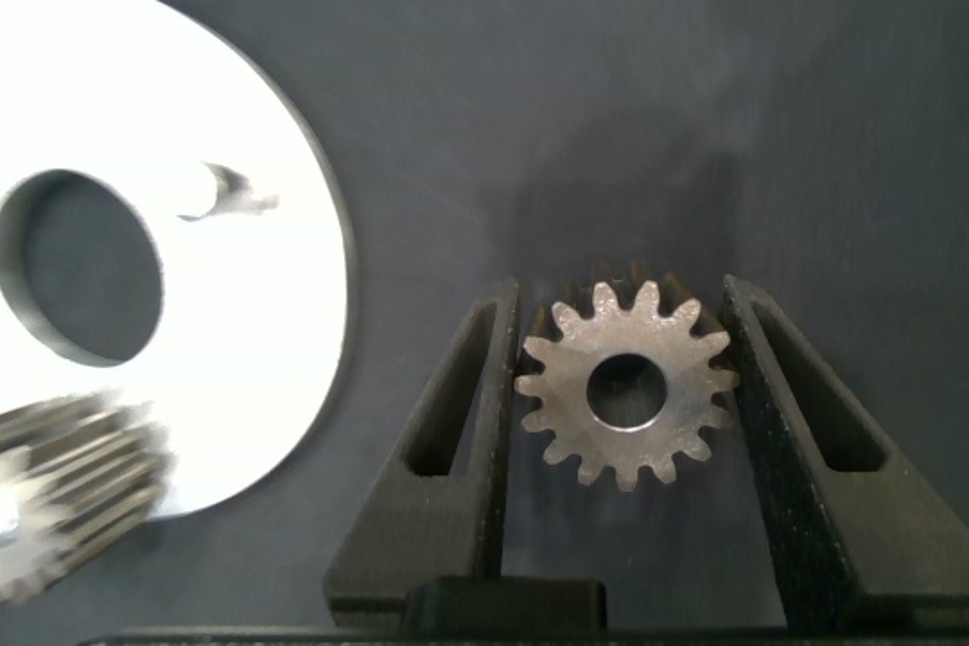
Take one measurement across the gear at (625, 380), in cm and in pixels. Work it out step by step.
Physical size ≈ 3.5 cm
Edge pixels: (605, 283), (643, 465)
Apparent size = √((643 - 605)² + (465 - 283)²) = 186 px
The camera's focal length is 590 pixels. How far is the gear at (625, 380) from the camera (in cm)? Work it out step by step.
Depth = focal length · physical size / apparent size = 590 · 3.5 / 186 = 11.1 cm
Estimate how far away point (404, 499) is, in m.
0.073
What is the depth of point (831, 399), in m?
0.089
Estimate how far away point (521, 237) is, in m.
0.145
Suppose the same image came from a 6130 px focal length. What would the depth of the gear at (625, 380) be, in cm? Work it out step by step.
Depth = focal length · physical size / apparent size = 6130 · 3.5 / 186 = 115.3 cm
